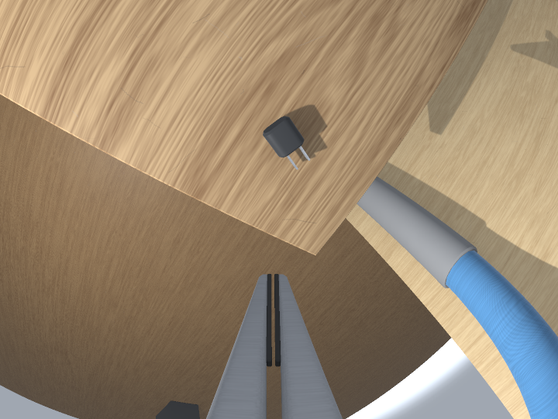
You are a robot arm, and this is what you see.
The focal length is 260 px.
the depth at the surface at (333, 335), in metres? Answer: about 1.97 m
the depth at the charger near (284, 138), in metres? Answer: about 0.19 m
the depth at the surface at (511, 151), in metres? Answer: about 0.39 m
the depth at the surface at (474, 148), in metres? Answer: about 0.47 m
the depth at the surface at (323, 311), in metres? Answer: about 1.76 m
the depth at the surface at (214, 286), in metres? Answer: about 1.40 m
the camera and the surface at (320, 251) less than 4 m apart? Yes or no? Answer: yes
